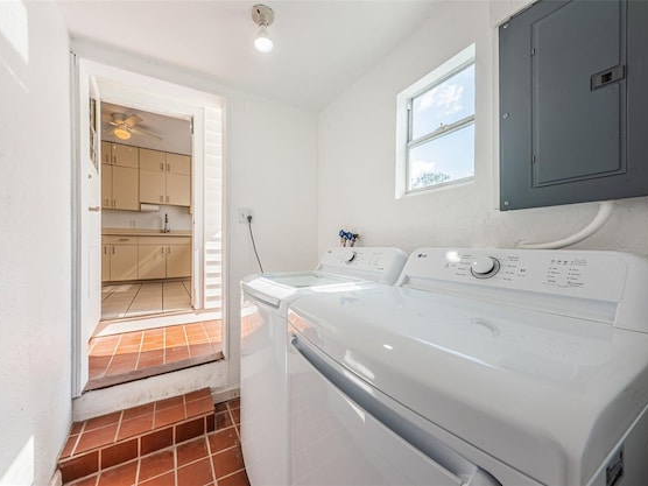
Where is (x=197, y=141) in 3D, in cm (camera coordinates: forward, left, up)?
(276, 142, 112)

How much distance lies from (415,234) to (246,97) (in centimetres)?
155

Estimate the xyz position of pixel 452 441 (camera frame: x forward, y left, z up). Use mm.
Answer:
(349, -165, -259)

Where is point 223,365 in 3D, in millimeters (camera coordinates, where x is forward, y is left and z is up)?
(1742, 712, -849)

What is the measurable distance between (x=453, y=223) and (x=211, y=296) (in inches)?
100

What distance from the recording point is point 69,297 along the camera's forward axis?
4.27 ft

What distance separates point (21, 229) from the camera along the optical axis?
0.81 meters

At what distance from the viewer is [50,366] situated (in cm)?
104

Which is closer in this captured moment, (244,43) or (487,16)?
(487,16)

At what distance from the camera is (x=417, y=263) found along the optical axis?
1055 millimetres

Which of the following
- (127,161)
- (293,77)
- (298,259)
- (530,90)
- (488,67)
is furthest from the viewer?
(127,161)

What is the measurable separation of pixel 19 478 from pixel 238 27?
2.04 meters

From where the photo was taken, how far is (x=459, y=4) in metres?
1.18

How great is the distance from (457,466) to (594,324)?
486 mm

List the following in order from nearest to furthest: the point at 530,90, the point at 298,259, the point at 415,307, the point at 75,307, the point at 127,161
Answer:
the point at 415,307 < the point at 530,90 < the point at 75,307 < the point at 298,259 < the point at 127,161

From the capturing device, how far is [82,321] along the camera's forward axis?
4.50ft

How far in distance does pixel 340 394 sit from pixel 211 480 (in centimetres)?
118

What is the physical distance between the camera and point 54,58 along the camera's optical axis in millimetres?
1117

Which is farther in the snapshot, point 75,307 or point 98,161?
point 98,161

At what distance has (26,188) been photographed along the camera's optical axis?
85 cm

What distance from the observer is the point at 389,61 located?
154cm

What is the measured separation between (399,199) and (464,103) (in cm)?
53

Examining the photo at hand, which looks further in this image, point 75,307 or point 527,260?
point 75,307
